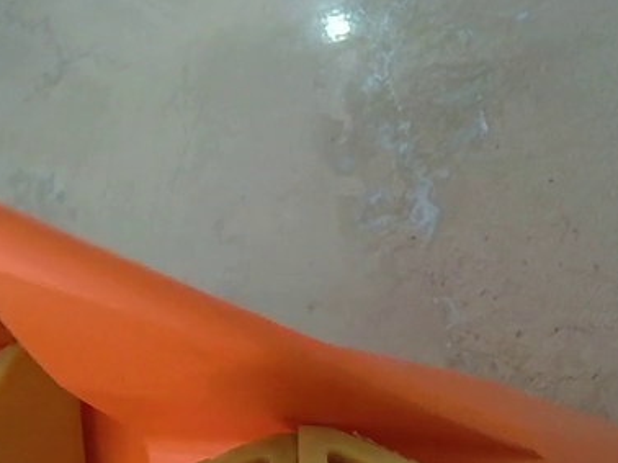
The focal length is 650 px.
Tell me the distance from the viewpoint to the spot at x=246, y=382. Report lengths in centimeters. Its depth is about 8.6 cm.
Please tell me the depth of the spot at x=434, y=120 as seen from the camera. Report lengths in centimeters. It's about 28.0 cm away.
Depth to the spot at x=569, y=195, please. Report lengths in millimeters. Approximately 236 mm.
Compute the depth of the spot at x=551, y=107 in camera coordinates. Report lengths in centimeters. I'd say 24.8 cm.
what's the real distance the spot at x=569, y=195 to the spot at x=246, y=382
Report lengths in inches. It's about 7.3 in.
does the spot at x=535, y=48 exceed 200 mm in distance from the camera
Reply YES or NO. YES
